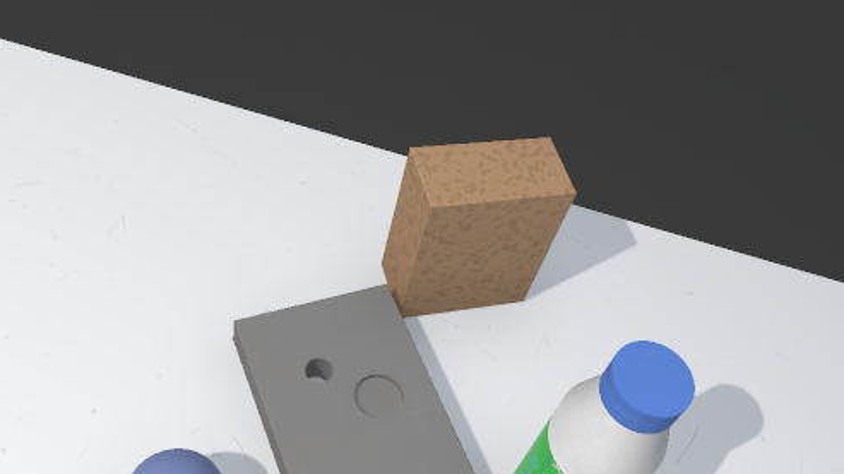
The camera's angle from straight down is 40 deg.
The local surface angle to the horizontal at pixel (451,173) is 0 deg.
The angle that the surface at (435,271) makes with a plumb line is 0 deg.
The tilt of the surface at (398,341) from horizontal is 0 deg.
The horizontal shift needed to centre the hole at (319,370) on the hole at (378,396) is 1.2 inches.
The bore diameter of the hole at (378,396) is 0.9 inches.
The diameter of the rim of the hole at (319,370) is 0.5 inches.
